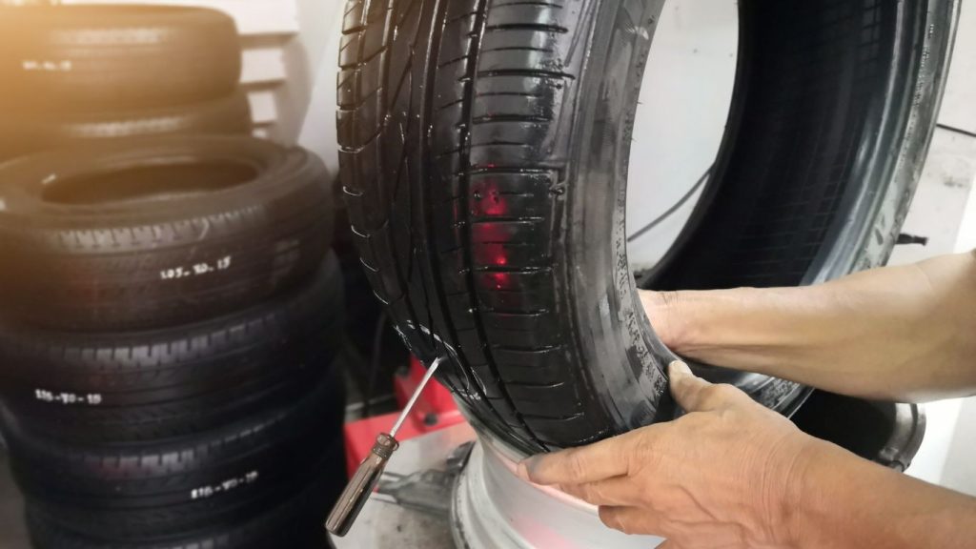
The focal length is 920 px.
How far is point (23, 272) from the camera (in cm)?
106.2
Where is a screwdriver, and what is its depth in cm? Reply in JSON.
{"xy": [372, 468], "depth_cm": 71.3}
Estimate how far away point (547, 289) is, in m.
0.62
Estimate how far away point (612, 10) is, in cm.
58.9
